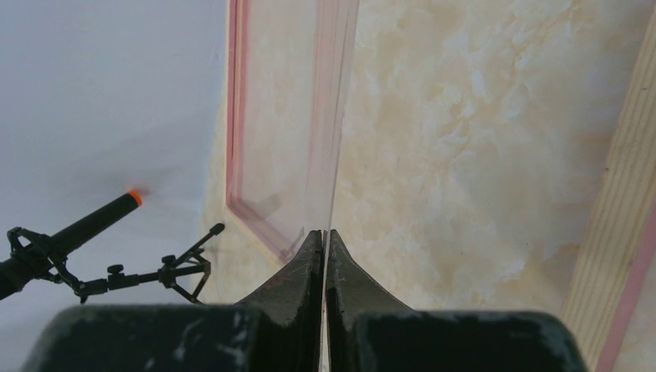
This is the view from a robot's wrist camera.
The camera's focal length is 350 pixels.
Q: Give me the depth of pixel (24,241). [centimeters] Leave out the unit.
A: 52.8
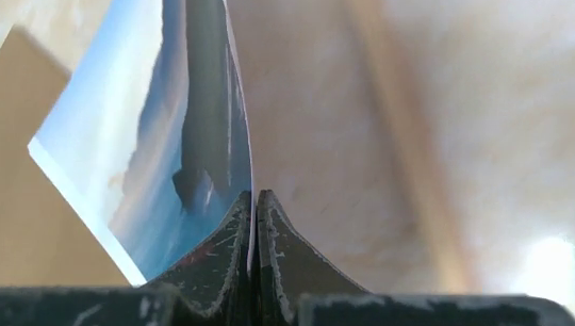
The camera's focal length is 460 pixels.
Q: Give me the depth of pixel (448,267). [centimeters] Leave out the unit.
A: 31.2
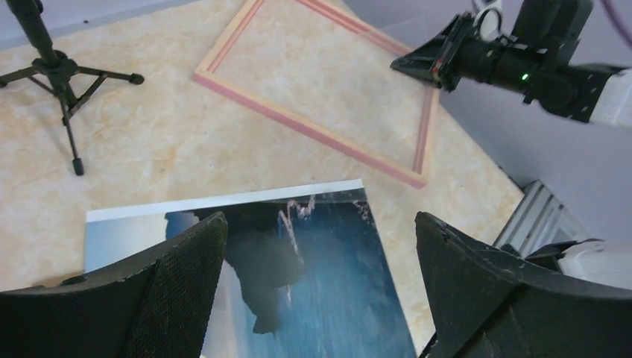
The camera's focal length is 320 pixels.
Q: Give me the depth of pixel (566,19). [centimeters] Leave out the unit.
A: 36.2
